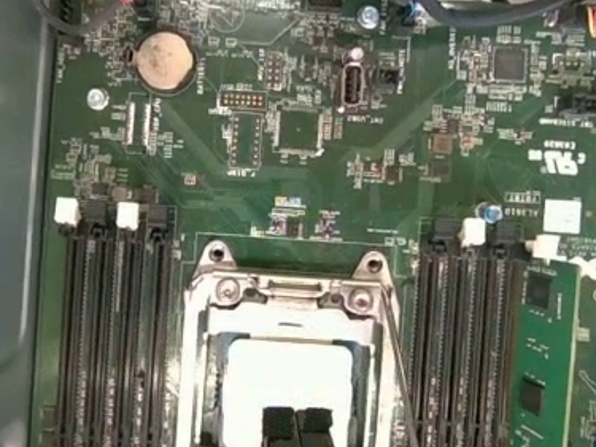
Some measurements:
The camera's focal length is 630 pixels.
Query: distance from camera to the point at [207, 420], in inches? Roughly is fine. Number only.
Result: 9
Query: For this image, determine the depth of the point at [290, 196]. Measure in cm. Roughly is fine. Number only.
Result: 22
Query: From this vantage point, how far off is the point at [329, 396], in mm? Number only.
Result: 220
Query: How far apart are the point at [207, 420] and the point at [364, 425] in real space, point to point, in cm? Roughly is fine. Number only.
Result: 5
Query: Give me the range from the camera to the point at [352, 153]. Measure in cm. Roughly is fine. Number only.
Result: 23
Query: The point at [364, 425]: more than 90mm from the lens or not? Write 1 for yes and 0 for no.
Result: 1
